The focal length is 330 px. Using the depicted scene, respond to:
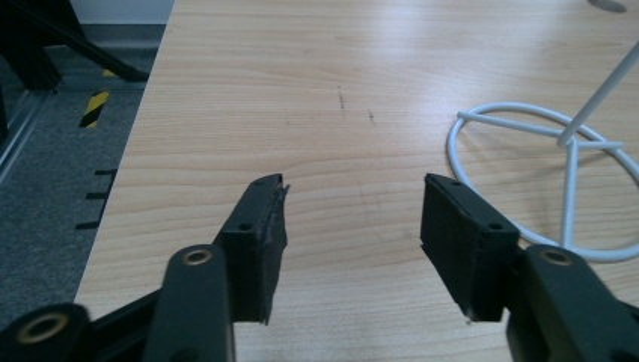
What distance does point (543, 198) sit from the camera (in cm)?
21.1

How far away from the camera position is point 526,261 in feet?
0.21

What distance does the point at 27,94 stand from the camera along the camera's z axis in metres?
1.12

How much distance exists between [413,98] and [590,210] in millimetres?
142

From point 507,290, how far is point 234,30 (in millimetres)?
319

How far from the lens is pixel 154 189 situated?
0.631ft

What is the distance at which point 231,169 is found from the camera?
20.5 cm

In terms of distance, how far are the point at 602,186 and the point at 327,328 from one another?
0.21 meters

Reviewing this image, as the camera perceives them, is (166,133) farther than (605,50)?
No

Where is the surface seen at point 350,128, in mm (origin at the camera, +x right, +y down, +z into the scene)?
(22, -38, 237)

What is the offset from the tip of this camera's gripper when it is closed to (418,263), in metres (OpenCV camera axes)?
(0.043, 0.036, 0.061)

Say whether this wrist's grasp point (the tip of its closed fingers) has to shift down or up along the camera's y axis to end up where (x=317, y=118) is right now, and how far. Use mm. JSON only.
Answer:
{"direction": "up", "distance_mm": 54}

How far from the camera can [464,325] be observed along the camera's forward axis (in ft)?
0.51

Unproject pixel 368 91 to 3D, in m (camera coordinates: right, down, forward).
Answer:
(0.040, -0.074, 0.268)

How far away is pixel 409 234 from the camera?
0.608ft

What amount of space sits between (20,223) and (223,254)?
106.7 centimetres

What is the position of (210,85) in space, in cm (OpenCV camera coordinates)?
(-8.6, -7.6, 25.7)

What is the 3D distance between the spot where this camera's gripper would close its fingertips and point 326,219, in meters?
0.07

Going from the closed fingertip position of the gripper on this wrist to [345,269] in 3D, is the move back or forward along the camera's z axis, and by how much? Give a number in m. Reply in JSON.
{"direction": "forward", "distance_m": 0.056}

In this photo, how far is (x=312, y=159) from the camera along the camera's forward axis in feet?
0.71

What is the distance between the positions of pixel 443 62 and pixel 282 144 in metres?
0.19

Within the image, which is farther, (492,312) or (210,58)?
(210,58)

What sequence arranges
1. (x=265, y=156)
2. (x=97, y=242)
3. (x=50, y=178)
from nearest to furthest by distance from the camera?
(x=97, y=242), (x=265, y=156), (x=50, y=178)

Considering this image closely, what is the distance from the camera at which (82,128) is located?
104.2 cm

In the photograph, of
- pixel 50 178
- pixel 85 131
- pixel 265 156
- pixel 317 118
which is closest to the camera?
pixel 265 156

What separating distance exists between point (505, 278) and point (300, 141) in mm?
170

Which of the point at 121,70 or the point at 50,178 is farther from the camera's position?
the point at 121,70
